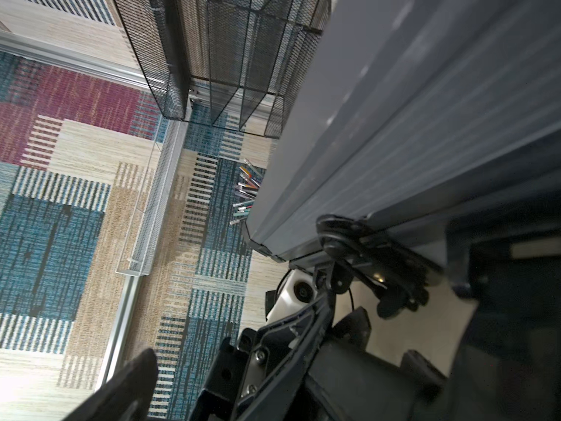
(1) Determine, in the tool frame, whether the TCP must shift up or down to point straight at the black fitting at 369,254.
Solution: up
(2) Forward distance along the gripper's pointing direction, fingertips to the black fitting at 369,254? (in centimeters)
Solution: 3.7
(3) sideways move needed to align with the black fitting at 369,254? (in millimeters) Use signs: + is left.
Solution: -42
